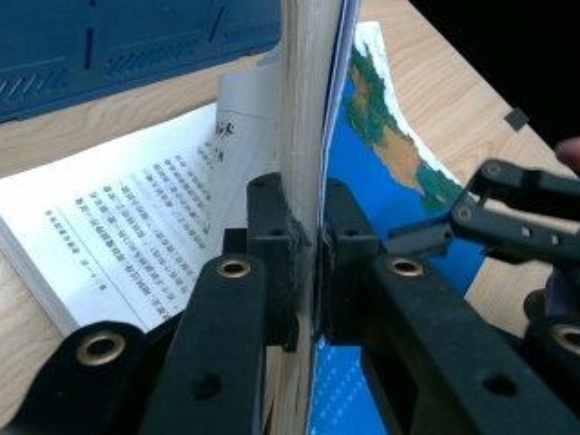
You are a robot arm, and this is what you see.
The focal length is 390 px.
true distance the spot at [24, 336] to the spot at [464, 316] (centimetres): 15.8
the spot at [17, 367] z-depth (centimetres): 14.1
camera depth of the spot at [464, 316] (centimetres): 6.4
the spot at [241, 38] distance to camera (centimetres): 26.3
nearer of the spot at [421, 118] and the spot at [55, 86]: spot at [55, 86]
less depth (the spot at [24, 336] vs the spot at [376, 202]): spot at [24, 336]
